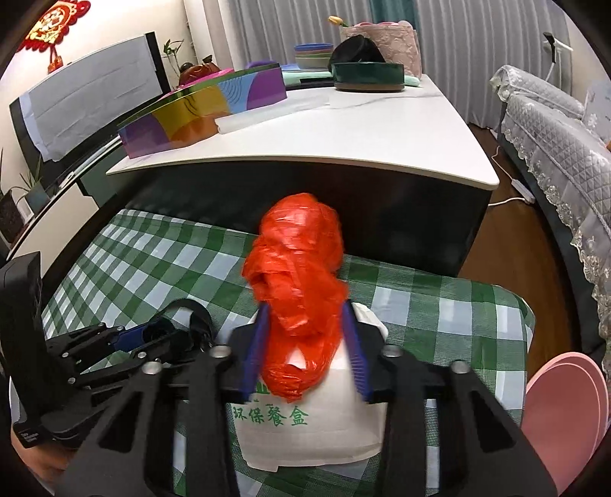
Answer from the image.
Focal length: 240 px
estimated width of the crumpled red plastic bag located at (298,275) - 0.05 metres
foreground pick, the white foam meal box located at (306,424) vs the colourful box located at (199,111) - the white foam meal box
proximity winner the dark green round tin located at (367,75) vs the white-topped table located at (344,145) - the white-topped table
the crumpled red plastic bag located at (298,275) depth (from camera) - 0.12 metres
